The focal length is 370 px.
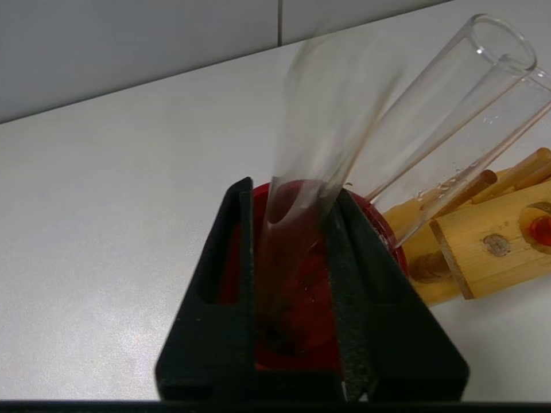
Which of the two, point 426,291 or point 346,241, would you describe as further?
point 426,291

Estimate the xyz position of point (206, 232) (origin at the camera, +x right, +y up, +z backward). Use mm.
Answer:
(-46, -17, -247)

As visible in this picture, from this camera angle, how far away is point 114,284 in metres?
0.234

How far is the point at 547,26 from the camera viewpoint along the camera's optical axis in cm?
30.5

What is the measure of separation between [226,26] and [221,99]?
2.04 inches

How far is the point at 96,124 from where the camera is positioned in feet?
0.901

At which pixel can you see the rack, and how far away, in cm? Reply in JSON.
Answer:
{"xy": [522, 252], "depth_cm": 15.2}

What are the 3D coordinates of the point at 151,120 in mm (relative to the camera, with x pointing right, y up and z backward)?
(-94, 65, -276)

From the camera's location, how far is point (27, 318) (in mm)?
226

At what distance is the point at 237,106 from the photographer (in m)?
0.279

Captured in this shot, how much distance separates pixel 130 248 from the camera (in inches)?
9.54

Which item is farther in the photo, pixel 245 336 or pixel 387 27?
pixel 387 27

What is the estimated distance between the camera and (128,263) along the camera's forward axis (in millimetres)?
239

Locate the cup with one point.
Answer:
(384, 229)

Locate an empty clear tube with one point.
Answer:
(326, 114)

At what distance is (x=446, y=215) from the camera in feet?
0.513

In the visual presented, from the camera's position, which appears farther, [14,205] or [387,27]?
[387,27]

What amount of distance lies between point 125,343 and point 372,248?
186 mm

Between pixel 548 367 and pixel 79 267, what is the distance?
291 mm

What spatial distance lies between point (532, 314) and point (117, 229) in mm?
267
